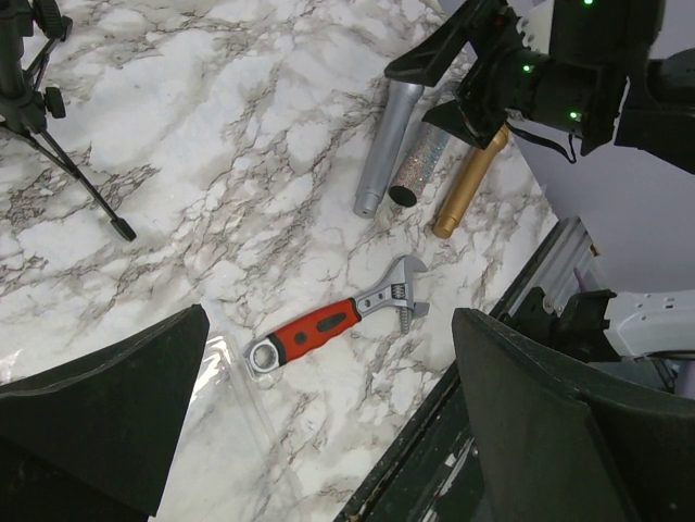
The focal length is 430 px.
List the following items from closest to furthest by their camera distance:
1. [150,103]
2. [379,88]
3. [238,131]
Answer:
[150,103]
[238,131]
[379,88]

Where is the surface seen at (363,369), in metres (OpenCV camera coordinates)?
(0.014, 0.115, 0.477)

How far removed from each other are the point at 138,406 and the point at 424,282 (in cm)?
47.8

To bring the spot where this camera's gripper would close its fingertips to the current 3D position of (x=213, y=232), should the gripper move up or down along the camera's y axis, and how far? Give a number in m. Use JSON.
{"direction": "up", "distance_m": 0.052}

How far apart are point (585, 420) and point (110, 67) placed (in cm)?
45.9

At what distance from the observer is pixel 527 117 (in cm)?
38.4

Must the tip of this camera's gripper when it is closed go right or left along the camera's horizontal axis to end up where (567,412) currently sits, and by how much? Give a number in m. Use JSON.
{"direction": "right", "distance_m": 0.045}

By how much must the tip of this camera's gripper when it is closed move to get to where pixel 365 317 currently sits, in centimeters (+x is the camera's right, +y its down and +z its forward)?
(2.3, 3.8, 33.0)

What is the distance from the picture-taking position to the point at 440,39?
1.316 ft

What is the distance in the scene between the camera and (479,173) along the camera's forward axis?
2.008ft

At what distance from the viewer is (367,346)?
1.593ft

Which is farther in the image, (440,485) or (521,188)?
(521,188)

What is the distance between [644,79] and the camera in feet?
0.99

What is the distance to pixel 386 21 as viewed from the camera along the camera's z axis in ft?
2.00

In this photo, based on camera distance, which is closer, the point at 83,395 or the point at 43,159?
the point at 83,395

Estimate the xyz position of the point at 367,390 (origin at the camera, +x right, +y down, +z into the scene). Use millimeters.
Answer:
(19, 139, 475)

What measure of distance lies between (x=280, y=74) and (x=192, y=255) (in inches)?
9.46

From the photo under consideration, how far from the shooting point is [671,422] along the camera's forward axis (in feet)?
0.17

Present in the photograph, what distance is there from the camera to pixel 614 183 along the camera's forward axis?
0.71 meters

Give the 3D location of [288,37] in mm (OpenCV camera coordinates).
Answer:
(-74, -274, 506)

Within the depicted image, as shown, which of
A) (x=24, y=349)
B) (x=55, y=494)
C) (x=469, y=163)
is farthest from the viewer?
(x=469, y=163)

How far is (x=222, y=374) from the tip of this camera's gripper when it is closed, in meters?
0.28

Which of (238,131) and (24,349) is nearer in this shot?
(24,349)

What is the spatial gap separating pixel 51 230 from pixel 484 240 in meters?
0.54

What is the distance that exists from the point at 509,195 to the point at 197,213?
19.96 inches

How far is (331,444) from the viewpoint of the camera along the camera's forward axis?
43.8cm

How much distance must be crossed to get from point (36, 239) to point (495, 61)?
417mm
